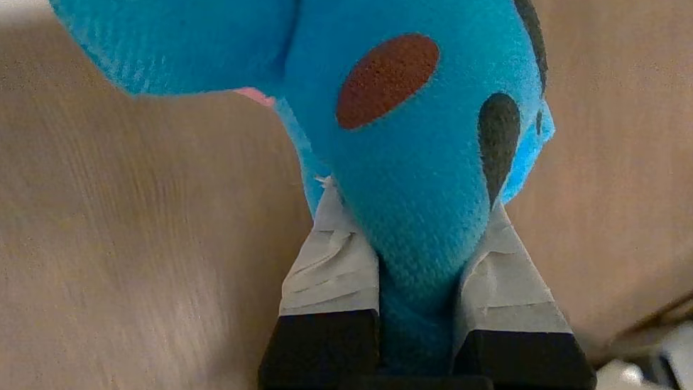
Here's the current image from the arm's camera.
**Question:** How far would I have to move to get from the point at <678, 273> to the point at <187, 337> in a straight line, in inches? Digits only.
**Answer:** 44.8

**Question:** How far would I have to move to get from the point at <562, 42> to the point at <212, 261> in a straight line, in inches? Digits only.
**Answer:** 28.4

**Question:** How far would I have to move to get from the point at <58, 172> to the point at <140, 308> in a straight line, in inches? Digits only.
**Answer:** 8.1

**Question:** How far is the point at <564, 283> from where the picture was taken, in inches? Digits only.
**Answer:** 38.4

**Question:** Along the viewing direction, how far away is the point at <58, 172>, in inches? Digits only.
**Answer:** 22.0

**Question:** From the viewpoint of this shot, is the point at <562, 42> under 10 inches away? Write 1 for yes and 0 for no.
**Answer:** 0

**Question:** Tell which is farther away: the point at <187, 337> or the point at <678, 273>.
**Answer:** point at <678, 273>

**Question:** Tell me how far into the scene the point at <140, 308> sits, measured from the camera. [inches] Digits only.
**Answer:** 25.0

